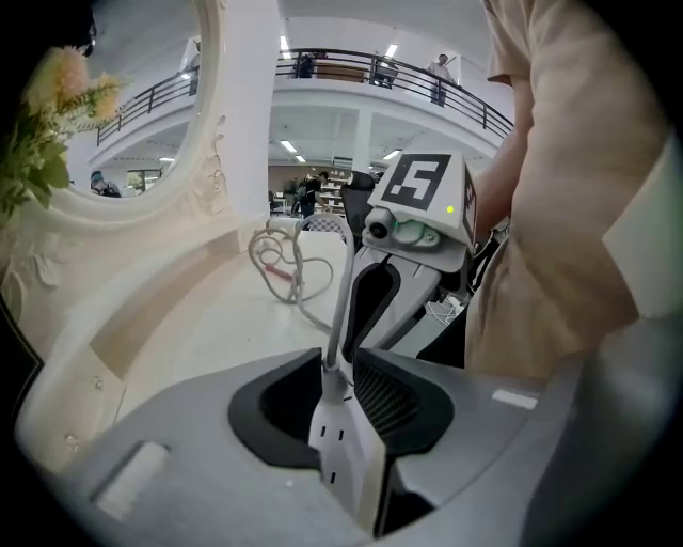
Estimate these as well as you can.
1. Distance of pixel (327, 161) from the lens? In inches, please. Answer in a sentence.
Measured from the camera, pixel (327, 161) is 158.7 in away.
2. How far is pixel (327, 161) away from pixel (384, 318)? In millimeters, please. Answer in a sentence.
Going straight from pixel (327, 161) to pixel (384, 318) covers 5037 mm.
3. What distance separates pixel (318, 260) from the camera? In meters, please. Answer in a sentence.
Along the camera's viewing axis, pixel (318, 260) is 0.403 m out.
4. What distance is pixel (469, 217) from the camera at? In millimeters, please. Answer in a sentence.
The estimated depth of pixel (469, 217) from the camera is 98 mm.
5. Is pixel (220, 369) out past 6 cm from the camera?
Yes.
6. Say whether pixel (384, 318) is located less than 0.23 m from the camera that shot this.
Yes.
